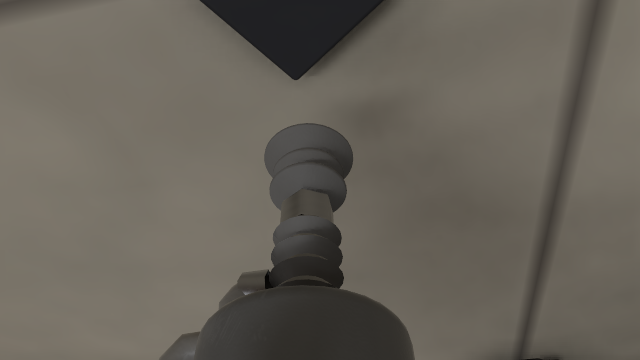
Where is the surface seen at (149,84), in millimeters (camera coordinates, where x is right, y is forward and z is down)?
(-74, 193, -42)

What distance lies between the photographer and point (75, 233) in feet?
0.853

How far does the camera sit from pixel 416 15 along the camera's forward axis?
0.567 feet

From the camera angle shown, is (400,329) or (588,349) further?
(588,349)

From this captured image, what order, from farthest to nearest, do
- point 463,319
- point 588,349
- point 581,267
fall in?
point 588,349 → point 463,319 → point 581,267

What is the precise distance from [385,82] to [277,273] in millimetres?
124

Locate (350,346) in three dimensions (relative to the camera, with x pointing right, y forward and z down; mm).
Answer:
(4, 65, 24)

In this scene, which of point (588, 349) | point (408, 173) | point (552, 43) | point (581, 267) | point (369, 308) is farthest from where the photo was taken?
point (588, 349)

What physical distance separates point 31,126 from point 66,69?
41 mm

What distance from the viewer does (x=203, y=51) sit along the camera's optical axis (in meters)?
0.183

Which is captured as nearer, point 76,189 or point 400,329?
point 400,329

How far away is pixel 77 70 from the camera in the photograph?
18.8cm

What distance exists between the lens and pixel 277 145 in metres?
0.119

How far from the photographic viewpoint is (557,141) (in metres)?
0.216

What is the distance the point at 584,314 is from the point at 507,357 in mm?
77

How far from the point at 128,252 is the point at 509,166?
0.225m

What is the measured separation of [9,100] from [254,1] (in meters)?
0.128

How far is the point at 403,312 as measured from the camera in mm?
321

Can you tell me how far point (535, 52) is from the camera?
184 millimetres

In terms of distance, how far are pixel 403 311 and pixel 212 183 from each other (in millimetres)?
173

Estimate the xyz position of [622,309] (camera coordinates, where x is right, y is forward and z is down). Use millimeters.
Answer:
(218, 320, 94)

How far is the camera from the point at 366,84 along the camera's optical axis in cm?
19.4

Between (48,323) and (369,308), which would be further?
(48,323)
